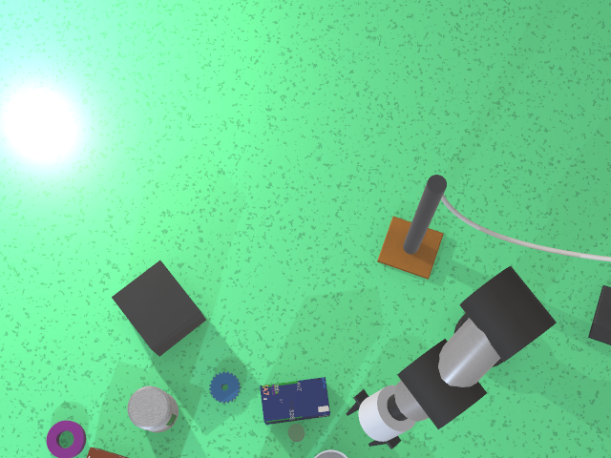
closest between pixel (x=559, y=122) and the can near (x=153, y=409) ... The can near (x=153, y=409).
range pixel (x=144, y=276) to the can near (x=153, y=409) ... 0.8 ft.
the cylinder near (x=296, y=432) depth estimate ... 5.3 ft.
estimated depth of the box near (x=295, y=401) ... 5.3 ft.
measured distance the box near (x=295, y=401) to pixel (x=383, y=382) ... 0.6 ft.
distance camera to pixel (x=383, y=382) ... 5.6 ft.
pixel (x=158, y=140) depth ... 6.0 ft.
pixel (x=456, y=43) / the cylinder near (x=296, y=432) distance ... 2.8 ft.
